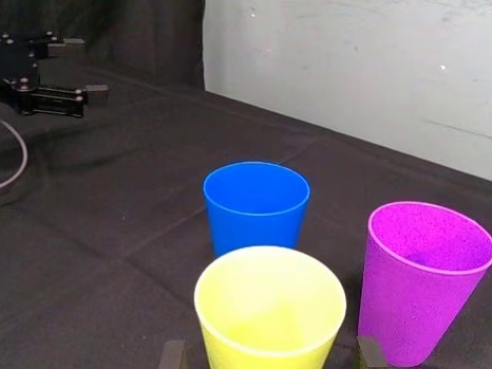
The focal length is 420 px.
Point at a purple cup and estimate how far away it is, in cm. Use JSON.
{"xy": [431, 254], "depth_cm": 25.0}
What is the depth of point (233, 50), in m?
0.923
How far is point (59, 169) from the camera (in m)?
0.427
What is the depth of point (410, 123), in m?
0.725
